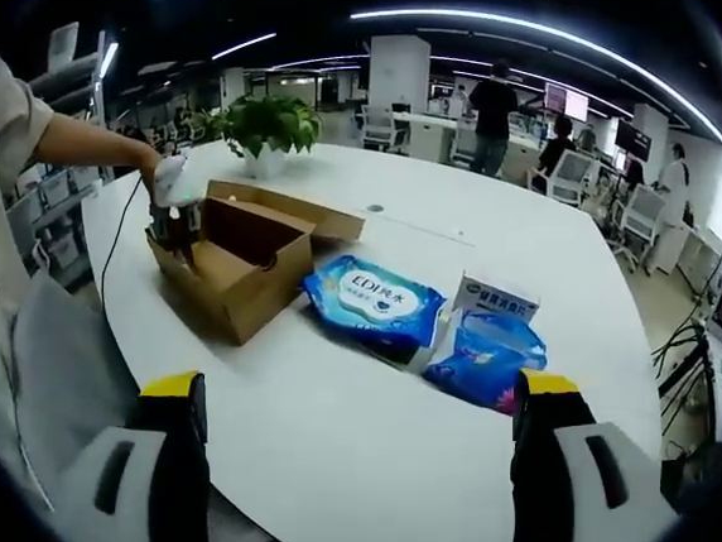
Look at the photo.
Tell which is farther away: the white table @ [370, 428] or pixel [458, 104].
pixel [458, 104]

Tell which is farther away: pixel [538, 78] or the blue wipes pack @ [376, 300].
pixel [538, 78]

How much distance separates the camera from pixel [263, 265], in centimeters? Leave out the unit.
43.8

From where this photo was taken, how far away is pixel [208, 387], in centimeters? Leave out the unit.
25.2

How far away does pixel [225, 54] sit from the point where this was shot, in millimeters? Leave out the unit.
4047

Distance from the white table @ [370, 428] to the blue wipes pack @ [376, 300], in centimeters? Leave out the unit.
15.9

